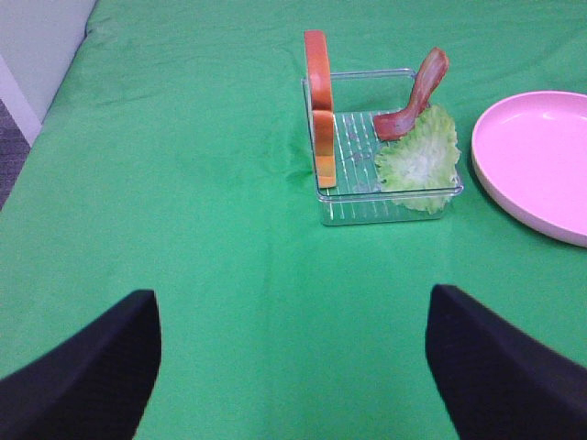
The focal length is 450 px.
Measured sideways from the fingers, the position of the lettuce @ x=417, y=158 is 0.140 m to the right.
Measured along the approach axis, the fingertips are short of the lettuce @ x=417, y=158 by 0.365 m.
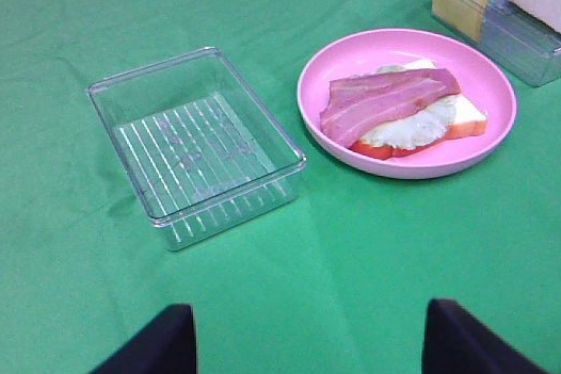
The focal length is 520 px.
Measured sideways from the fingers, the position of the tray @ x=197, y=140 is 0.101 m to the left.
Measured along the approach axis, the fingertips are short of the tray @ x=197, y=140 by 0.400 m.
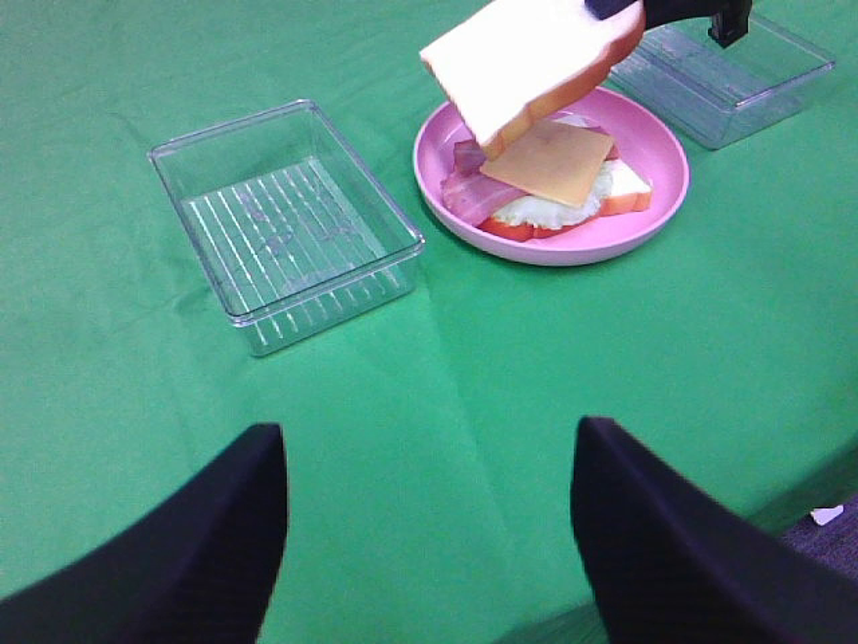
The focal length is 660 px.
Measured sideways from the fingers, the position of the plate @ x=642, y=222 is 0.168 m to the right.
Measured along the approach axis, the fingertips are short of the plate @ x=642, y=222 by 0.380 m.
